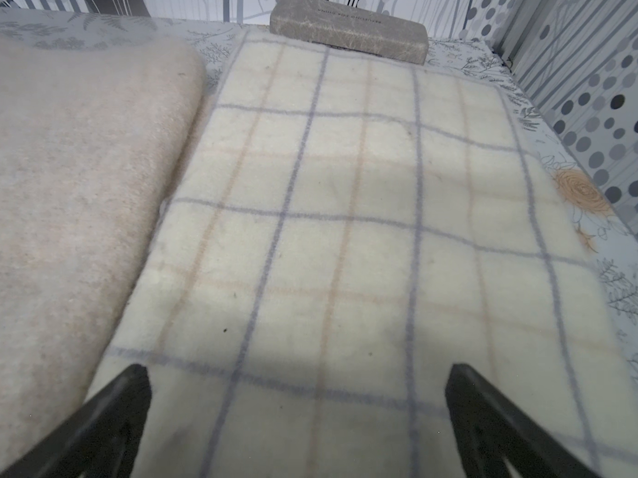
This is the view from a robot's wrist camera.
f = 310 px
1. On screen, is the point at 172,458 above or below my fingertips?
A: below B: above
A
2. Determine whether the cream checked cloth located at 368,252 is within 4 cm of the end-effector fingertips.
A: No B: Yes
A
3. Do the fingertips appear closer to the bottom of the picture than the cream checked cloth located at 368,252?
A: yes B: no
A
